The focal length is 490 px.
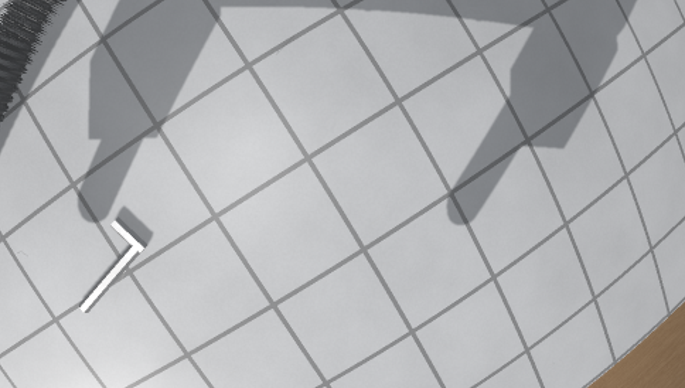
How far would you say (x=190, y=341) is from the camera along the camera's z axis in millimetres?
160

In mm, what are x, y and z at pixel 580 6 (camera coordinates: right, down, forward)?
(95, -72, 170)

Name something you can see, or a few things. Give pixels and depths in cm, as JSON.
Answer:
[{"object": "hex key", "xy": [116, 266], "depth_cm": 15.0}]

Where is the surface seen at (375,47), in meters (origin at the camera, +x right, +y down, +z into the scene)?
(0.012, -0.049, 0.160)

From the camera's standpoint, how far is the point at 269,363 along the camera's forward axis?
0.17 meters

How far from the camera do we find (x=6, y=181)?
144 millimetres

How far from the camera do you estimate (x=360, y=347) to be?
0.554 ft

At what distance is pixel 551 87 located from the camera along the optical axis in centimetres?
17.1

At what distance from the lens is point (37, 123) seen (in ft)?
0.47

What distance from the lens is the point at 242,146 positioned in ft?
0.51

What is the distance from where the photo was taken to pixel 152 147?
0.15 m
